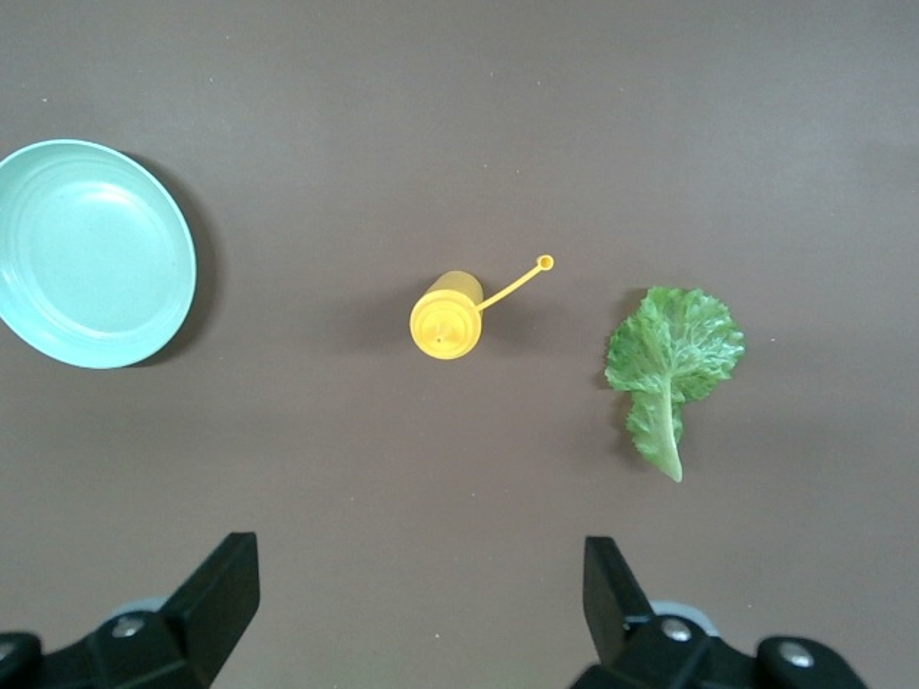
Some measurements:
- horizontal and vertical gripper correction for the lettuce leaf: Right 20.3cm, up 2.3cm.
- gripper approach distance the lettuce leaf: 32.7cm.
